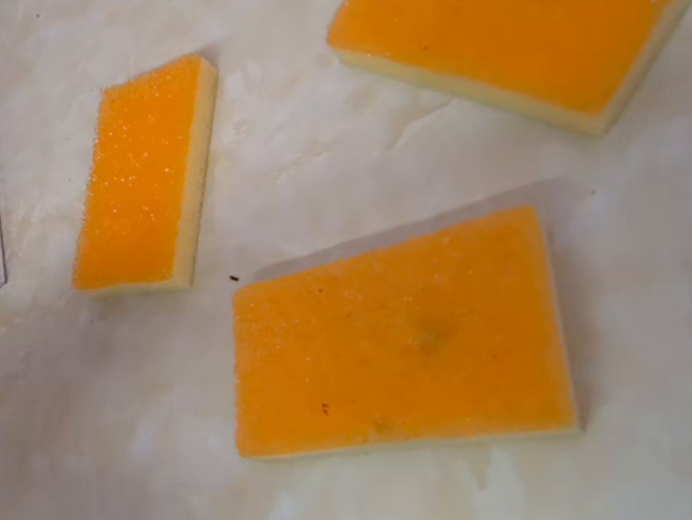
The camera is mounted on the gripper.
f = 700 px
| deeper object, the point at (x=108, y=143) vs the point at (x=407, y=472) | point at (x=108, y=143) |
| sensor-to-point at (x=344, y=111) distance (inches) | 13.0 |
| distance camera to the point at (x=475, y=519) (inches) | 10.1 |
